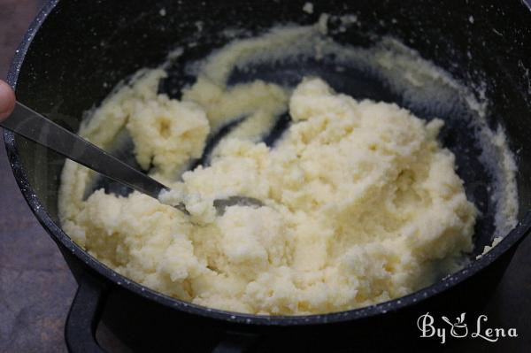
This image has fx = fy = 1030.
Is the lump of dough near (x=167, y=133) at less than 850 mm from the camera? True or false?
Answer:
true
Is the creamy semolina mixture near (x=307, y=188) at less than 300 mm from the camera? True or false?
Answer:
false
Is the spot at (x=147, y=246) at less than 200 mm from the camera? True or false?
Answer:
false
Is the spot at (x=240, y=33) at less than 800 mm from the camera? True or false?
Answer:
true
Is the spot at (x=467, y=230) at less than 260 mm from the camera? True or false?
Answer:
false
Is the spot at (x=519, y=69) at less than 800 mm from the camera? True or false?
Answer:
true
